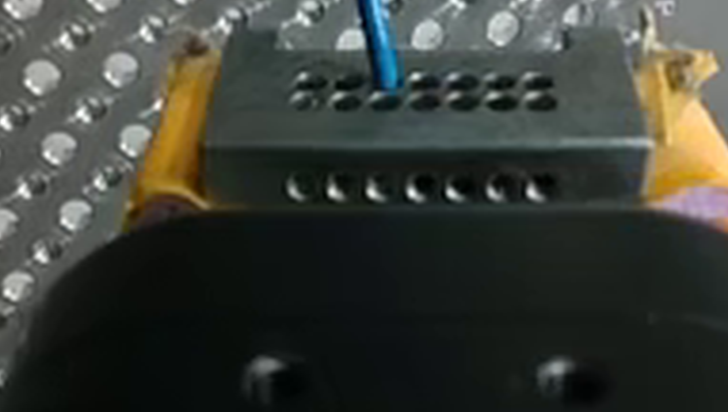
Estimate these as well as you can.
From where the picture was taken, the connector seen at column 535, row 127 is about 121 mm away.
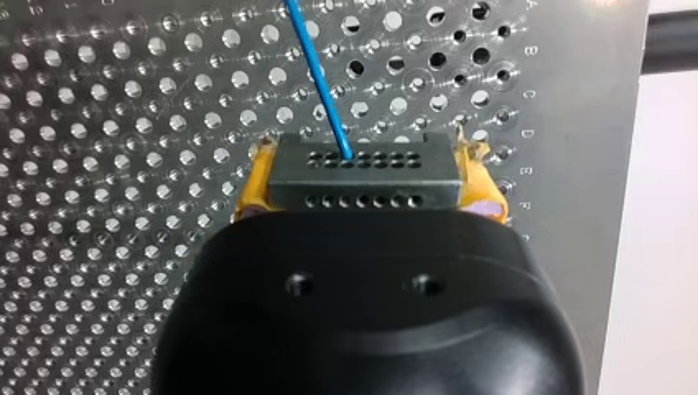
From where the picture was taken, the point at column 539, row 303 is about 77 mm away.
